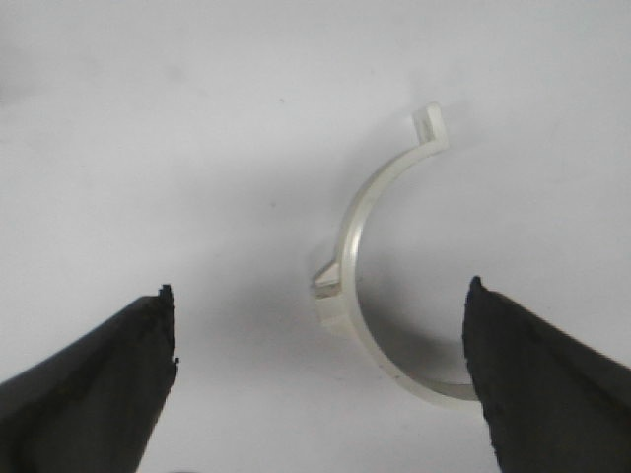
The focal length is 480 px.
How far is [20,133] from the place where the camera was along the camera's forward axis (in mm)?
205

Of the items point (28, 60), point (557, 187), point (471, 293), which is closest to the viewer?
point (471, 293)

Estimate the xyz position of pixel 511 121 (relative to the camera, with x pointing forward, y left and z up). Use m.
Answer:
(0.230, -0.092, 0.044)

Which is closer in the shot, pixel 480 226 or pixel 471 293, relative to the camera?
pixel 471 293

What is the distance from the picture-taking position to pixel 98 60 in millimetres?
208

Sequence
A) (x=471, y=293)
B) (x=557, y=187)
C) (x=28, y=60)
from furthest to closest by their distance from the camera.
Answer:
(x=557, y=187) > (x=28, y=60) > (x=471, y=293)

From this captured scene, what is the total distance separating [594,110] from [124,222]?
0.23 metres

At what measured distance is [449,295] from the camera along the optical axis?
22.6 cm

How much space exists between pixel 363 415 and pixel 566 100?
0.18 metres

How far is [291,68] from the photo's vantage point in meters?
0.22

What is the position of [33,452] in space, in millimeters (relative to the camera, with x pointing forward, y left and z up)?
(63, 37, -31)

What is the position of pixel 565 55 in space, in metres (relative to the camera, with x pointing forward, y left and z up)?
(0.234, -0.119, 0.076)

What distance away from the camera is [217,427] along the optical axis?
8.39 inches

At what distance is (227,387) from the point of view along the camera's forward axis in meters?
0.21

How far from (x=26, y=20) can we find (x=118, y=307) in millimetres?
127

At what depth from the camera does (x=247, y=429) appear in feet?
0.70

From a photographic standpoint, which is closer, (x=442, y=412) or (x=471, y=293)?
(x=471, y=293)

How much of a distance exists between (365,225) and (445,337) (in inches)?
2.53

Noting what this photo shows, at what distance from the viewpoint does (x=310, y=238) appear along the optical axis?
0.718ft

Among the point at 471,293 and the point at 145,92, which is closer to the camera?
the point at 471,293

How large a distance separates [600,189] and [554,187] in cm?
2.4

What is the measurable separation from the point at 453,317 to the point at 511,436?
13.5cm

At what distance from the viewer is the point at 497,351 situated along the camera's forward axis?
10.0 cm
